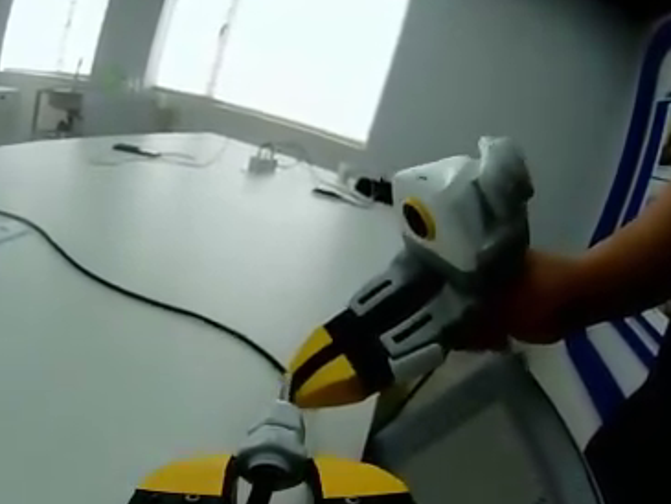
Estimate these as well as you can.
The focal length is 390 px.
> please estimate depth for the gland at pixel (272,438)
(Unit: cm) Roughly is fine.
I'd estimate 11 cm.
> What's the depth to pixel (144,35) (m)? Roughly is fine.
Looks like 2.57 m.
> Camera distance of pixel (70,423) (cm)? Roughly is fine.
It's roughly 24 cm from the lens.
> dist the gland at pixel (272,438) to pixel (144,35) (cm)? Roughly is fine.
approx 343 cm
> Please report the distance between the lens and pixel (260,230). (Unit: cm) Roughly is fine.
I'd estimate 83 cm.
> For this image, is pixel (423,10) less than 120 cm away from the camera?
No.
